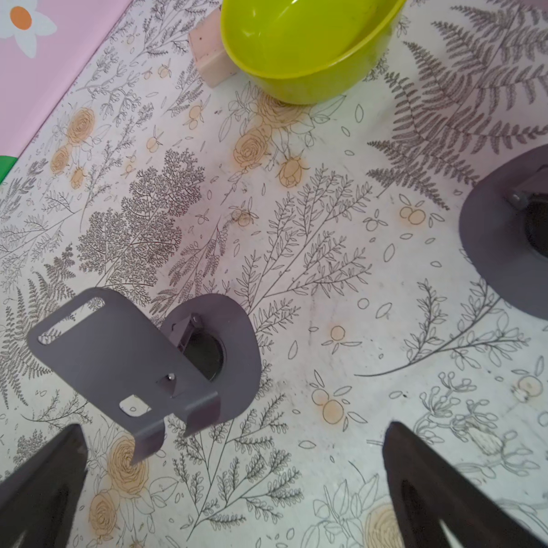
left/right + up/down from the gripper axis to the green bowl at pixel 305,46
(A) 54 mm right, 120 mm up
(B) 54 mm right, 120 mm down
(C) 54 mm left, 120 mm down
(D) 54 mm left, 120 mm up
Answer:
(A) 54 mm right, 120 mm up
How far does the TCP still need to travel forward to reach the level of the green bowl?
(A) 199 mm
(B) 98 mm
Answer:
(A) 199 mm
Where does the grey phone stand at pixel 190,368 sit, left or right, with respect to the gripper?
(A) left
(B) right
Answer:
(A) left
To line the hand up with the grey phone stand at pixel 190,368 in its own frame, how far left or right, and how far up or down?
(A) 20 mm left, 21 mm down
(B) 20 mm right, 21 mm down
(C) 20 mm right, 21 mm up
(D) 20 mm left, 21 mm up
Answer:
(A) 20 mm left, 21 mm down
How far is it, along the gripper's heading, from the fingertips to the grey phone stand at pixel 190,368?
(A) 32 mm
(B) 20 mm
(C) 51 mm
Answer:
(C) 51 mm
